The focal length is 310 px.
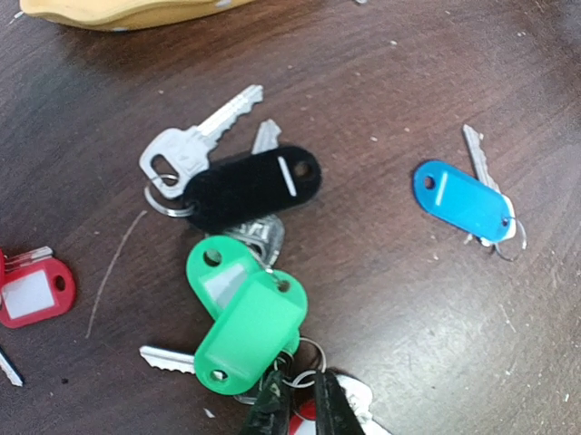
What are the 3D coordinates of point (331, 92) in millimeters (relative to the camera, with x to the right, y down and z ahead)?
(13, -52, 111)

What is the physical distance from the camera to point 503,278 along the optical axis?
0.112m

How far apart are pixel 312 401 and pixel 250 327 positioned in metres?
0.030

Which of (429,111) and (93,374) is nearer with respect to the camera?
(93,374)

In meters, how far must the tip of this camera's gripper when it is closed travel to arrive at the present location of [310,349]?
0.012

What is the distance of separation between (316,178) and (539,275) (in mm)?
118

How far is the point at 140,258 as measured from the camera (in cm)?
9.7

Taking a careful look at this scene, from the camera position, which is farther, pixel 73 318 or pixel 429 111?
pixel 429 111

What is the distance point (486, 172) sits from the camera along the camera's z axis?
115mm

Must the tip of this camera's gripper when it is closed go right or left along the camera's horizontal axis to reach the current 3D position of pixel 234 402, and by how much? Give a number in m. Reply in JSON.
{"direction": "left", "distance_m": 0.024}

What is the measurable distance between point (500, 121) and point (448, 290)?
0.086 m

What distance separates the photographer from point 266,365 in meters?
0.090

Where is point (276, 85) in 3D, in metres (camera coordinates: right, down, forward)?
(-0.009, -0.054, 0.109)

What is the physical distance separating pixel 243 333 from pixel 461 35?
172 millimetres

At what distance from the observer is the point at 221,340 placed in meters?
0.089

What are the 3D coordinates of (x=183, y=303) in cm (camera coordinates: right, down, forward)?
(-4.0, 2.6, 9.7)

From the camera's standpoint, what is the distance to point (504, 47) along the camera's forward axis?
0.420 ft

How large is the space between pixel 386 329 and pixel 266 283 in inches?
1.89

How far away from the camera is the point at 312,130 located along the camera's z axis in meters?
0.108

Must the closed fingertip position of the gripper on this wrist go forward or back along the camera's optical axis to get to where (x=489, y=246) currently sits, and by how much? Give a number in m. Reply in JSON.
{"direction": "forward", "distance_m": 0.019}

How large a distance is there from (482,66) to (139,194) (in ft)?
0.555

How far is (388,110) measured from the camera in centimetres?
11.3

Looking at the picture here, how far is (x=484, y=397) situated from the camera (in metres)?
0.106

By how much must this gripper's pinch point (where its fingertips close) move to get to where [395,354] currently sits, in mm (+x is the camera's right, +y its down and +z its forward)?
(35, -4, 11)
